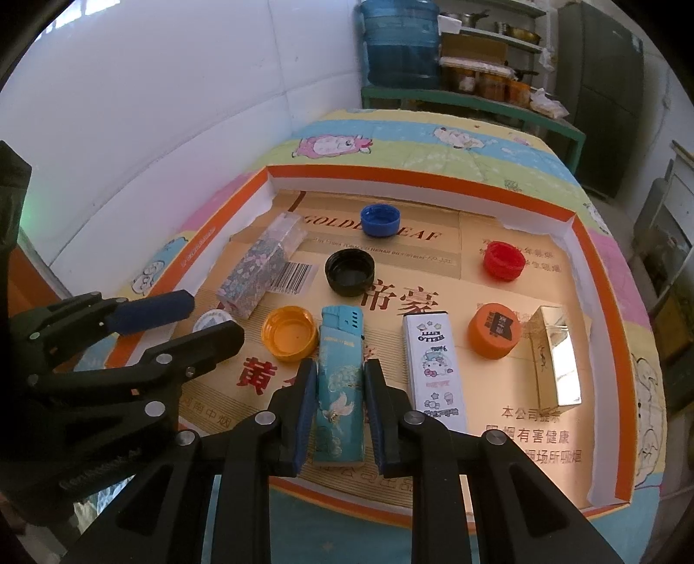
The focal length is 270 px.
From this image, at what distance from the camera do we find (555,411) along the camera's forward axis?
0.331ft

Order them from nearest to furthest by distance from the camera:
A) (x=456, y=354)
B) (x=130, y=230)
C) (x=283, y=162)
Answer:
(x=456, y=354) < (x=130, y=230) < (x=283, y=162)

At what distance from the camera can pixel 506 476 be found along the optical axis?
0.05 m

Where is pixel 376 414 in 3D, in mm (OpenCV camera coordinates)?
(12, 39, 83)

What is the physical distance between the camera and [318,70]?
0.44m

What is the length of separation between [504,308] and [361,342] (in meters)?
0.08

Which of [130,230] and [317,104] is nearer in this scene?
[130,230]

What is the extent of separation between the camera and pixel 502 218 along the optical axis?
0.643 ft

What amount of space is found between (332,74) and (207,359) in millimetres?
715

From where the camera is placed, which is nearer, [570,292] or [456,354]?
[456,354]

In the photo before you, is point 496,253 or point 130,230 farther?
point 130,230

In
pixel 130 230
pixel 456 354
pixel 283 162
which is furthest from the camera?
pixel 283 162

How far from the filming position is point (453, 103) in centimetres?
65.1

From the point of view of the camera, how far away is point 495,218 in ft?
0.66

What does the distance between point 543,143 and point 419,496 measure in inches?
25.35

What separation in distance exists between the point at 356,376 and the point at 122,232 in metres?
0.26

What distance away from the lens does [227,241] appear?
208 mm

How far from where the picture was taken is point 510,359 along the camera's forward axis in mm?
126

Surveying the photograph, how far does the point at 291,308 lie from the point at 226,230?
0.11m

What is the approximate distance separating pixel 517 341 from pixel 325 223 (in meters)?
0.17

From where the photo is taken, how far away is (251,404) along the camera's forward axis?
12.8 cm

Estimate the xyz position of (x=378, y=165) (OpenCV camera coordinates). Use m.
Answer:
(0.042, -0.155, 0.285)

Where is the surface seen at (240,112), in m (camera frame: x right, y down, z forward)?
(-0.146, -0.264, 0.294)
